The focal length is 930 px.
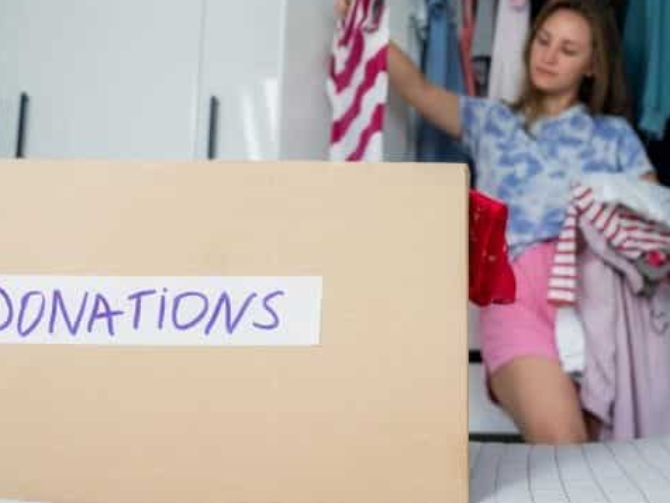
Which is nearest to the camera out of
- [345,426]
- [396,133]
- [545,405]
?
[345,426]

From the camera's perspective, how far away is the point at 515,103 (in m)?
2.30

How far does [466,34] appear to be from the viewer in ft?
8.66

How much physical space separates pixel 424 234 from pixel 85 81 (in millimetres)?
2064

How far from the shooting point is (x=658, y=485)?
0.70 m

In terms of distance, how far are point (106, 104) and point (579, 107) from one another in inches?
49.4

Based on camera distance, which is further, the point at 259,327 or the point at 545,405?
the point at 545,405

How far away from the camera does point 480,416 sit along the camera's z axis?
226cm

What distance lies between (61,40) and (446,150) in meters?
1.13

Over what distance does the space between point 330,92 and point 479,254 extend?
1519 mm

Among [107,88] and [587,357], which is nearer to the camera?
[587,357]

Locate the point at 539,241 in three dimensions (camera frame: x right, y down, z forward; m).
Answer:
(0.45, -0.02, 2.05)

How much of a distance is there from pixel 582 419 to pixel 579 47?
0.88m

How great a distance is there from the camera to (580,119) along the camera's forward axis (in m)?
2.20

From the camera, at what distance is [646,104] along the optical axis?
2346mm

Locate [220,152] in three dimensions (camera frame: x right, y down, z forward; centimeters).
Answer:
(-31, -27, 250)

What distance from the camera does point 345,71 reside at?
2214mm

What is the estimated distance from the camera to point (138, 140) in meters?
2.50

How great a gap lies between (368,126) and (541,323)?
23.7 inches

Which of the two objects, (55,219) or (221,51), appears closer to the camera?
(55,219)

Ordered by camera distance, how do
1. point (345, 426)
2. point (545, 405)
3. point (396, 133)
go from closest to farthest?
point (345, 426), point (545, 405), point (396, 133)

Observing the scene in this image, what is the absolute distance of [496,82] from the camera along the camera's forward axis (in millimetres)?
2538

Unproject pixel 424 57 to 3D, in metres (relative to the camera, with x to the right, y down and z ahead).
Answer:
(0.26, -0.56, 2.67)
